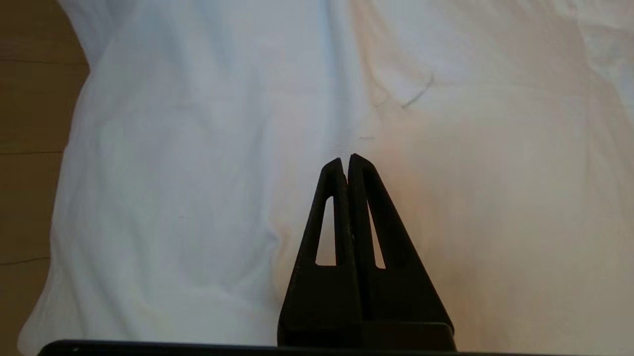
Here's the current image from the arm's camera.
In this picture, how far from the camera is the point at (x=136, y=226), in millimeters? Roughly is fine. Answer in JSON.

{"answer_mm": 167}

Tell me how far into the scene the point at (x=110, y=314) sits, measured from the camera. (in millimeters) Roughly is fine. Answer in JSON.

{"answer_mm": 170}

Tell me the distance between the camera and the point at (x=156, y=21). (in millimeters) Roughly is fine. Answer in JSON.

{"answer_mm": 185}

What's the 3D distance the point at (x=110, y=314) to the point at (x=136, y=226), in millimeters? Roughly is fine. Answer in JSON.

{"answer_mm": 50}

